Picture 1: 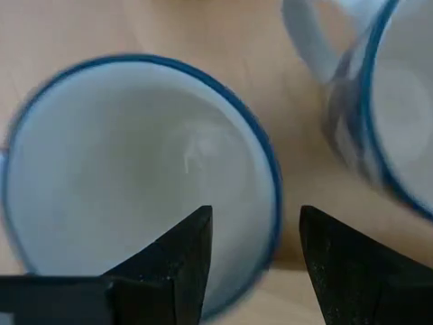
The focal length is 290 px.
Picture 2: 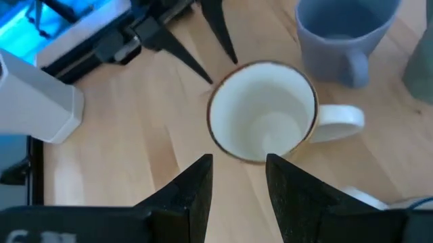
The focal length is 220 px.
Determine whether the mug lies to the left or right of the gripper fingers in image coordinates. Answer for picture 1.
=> right
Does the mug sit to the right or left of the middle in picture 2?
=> right
